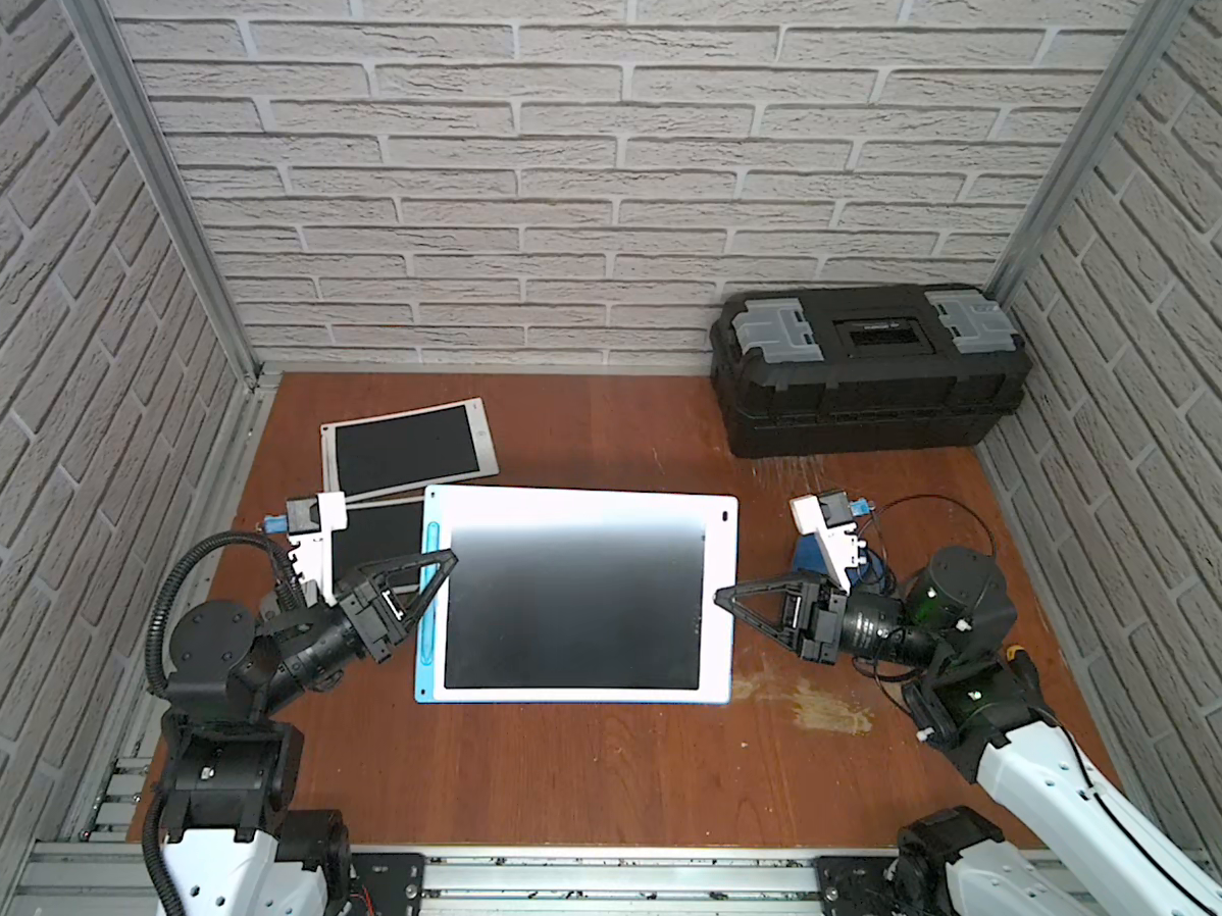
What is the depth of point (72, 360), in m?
0.824
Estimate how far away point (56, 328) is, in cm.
79.2
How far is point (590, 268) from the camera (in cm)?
112.4
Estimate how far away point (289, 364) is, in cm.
126.5
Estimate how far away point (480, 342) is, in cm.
124.1
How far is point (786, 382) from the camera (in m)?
0.991
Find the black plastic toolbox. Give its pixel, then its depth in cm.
(879, 368), 100.1 cm
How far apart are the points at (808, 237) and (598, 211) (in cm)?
31.1
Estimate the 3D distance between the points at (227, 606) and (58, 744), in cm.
48.7
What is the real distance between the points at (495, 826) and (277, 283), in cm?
83.1
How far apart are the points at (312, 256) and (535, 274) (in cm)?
33.3
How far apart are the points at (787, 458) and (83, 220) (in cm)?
96.9
